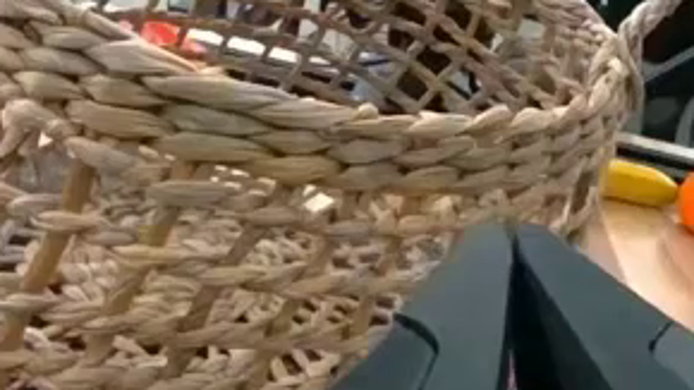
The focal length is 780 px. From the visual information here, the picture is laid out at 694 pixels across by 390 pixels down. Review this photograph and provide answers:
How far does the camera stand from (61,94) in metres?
0.193

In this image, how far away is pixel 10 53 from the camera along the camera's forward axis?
19.7 cm

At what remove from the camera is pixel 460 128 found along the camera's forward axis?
21.0 cm

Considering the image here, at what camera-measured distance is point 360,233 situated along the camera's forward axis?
21.0 cm

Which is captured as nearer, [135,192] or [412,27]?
[135,192]

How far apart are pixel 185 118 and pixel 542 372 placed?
0.130m

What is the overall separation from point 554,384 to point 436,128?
0.132 meters

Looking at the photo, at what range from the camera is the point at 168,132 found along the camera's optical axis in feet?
0.636

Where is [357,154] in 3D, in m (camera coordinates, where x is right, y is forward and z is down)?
(0.003, 0.201, -0.011)

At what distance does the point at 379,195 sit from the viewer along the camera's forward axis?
0.215 metres

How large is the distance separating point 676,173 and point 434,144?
65.3cm

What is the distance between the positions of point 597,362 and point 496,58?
363 mm

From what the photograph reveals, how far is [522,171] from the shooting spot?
0.229 metres

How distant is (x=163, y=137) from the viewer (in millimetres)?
194

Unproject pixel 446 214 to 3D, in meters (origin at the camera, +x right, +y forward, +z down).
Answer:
(0.029, 0.221, 0.005)

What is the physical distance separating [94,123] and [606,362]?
155 mm

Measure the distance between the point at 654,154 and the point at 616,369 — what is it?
79.8 cm

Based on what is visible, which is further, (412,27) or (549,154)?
(412,27)

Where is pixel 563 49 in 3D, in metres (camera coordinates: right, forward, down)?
(0.104, 0.359, -0.070)

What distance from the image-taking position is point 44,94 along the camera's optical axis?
19.4 centimetres
